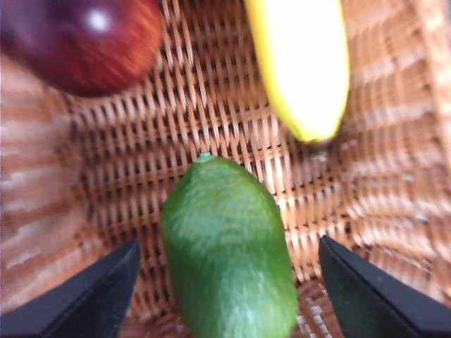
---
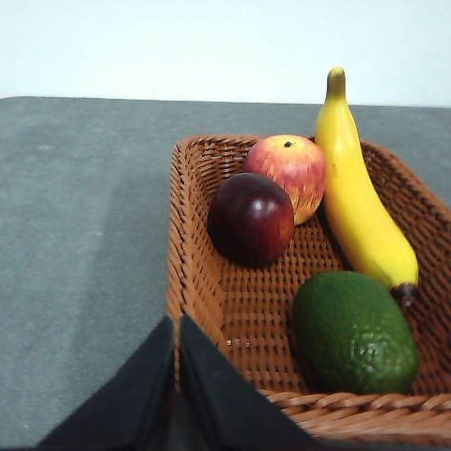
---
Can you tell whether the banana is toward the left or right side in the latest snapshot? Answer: right
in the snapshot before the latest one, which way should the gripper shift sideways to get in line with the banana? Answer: right
